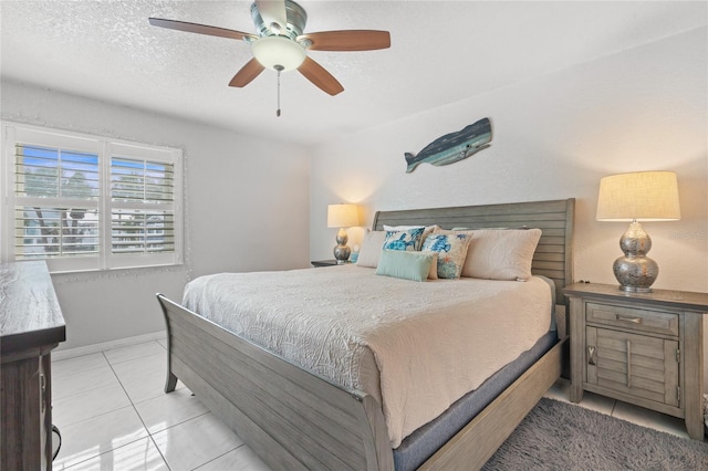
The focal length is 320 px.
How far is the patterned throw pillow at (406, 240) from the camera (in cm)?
283.8
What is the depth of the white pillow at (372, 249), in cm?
321.4
